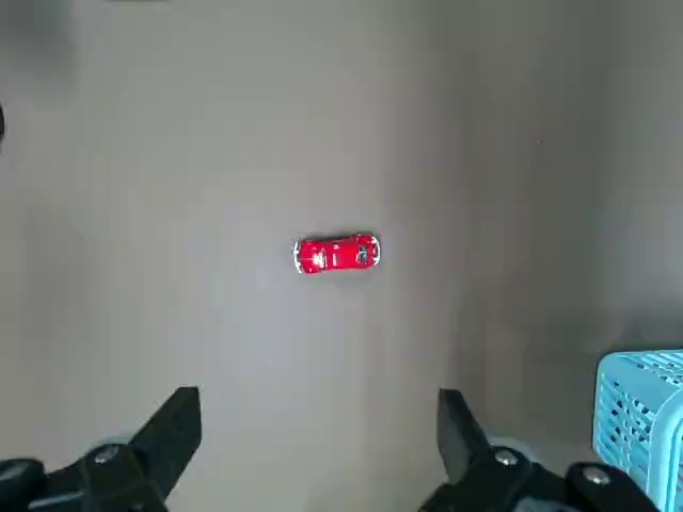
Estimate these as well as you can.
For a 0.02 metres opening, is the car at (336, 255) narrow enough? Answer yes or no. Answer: No
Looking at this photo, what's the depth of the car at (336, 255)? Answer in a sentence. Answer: From the lens, the car at (336, 255) is about 55.4 centimetres away.
